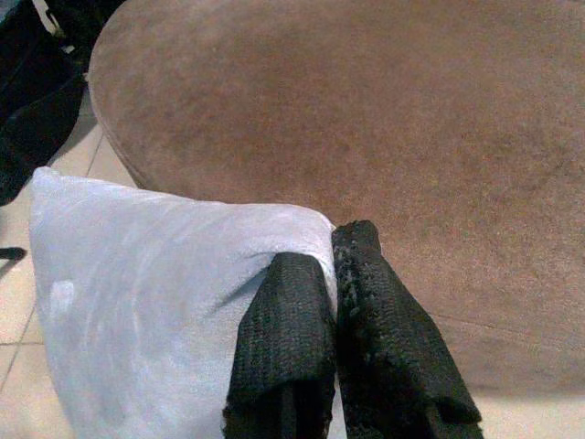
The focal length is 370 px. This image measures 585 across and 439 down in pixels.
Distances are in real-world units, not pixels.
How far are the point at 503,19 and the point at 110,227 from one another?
0.31 meters

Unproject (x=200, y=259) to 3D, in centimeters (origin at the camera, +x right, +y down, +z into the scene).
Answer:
(-2.3, 1.1, 10.2)

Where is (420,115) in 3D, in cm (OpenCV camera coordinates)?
(8.4, -6.5, 23.3)

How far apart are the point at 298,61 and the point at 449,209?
15.1 cm

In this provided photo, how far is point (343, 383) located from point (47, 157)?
3.107ft

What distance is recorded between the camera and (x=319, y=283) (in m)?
0.07

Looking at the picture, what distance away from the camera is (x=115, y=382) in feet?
0.48

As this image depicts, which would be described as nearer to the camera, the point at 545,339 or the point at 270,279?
the point at 270,279

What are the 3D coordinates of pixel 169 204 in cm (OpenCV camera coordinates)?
(-5.6, -0.7, 17.8)

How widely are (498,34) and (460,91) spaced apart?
7.1cm

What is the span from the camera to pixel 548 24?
270 mm

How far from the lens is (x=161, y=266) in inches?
5.01

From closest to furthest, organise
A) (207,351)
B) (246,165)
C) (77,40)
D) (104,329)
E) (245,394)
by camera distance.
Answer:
(245,394) < (207,351) < (104,329) < (246,165) < (77,40)

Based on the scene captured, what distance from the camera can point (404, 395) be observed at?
56 millimetres

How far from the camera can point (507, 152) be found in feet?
0.71

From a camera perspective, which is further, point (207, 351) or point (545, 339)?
point (545, 339)

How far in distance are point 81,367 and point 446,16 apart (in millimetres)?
331

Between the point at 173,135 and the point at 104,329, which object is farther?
the point at 173,135

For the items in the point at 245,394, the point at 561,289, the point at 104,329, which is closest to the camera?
the point at 245,394

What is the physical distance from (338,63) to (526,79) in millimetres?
124

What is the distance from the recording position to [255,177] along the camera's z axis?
236mm

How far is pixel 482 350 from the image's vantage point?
0.20m

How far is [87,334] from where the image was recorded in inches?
6.71
